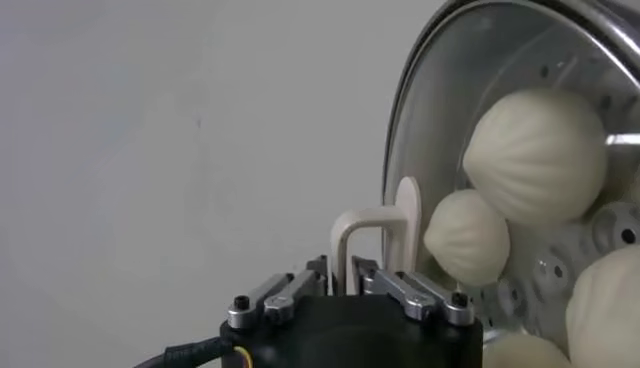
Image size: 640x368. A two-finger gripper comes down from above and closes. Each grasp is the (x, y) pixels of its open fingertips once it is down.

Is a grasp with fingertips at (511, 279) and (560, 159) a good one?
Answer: No

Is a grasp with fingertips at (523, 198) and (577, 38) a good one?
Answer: No

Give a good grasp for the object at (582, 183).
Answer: [[519, 232], [555, 76]]

